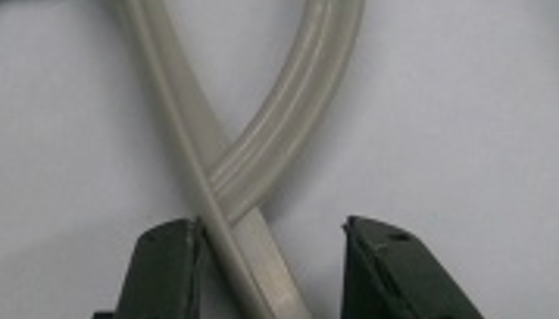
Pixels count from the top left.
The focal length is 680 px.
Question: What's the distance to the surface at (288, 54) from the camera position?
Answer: 13.4 centimeters

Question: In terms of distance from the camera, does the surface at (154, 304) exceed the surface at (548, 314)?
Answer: Nope

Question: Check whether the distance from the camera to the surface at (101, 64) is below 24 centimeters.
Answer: Yep

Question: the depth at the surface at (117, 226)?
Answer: 12.8 centimeters

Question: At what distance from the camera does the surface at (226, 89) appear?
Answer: 13.8 centimeters

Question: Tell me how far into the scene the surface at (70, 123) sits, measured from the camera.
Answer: 13.5 centimeters

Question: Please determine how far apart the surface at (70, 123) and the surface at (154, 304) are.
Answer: 7.0 centimeters

